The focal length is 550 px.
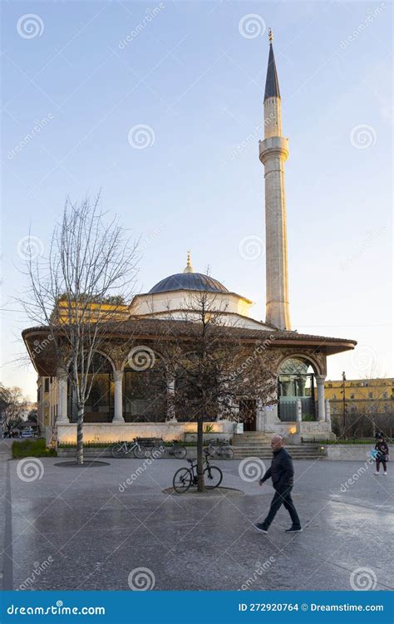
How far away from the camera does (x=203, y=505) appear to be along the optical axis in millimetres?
11031

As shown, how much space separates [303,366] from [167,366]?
18.9m

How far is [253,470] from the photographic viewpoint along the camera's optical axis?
62.5 ft

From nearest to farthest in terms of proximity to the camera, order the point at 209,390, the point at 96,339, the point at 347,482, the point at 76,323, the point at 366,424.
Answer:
the point at 209,390 < the point at 347,482 < the point at 76,323 < the point at 96,339 < the point at 366,424

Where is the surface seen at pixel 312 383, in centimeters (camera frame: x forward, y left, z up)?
(3111, -662, -408)

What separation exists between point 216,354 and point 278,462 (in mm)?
5262

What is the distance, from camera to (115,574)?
6.19m

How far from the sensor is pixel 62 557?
6.95 meters

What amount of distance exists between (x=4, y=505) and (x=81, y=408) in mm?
9610

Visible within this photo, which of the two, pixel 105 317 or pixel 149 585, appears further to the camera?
pixel 105 317

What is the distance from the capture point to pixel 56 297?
862 inches

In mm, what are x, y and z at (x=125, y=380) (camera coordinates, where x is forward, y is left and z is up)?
(28469, 3756, -3604)

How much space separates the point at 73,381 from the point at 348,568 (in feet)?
54.0

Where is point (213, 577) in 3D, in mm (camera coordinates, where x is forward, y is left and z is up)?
(6062, -180, -2949)

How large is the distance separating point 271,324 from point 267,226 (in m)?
7.01

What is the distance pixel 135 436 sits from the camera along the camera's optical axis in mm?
26469

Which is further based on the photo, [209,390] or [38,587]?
[209,390]

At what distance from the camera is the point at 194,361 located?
13539 millimetres

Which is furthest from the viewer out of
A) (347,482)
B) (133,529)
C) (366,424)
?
(366,424)

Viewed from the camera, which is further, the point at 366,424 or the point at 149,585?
the point at 366,424

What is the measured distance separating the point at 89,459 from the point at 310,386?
557 inches

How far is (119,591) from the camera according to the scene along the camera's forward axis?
5.61 meters

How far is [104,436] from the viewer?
26.0 metres
